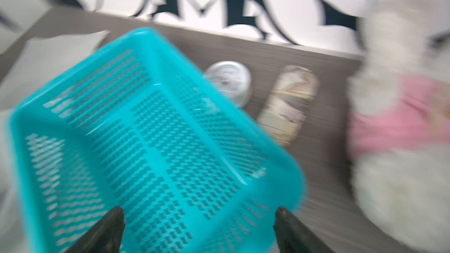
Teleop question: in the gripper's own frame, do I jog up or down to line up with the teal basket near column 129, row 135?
The gripper should go down.
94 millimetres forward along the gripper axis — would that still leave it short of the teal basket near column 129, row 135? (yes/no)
yes
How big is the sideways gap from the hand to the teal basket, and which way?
Something like 151 millimetres left.
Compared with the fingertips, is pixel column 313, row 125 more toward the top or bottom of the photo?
Pixel column 313, row 125 is nearer the top of the photo than the fingertips.
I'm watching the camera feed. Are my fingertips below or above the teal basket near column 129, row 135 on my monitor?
The fingertips appear below the teal basket near column 129, row 135 in the 2D image.
